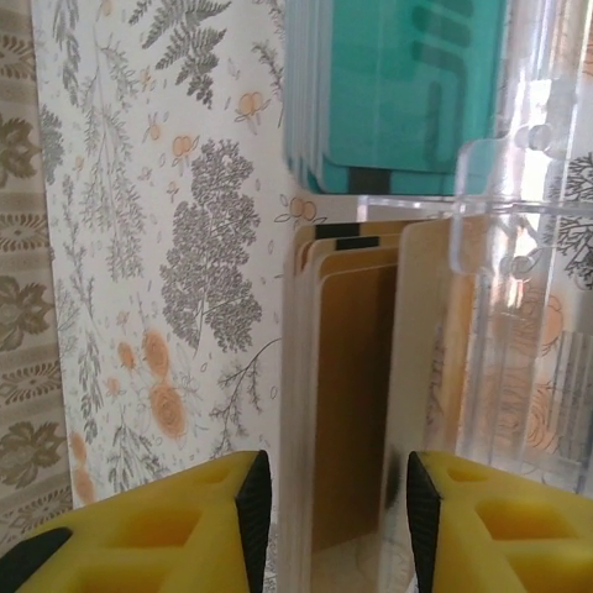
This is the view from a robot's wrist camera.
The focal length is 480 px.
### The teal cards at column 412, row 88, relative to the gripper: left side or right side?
right

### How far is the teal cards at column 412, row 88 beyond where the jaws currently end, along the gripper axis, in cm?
3.0cm

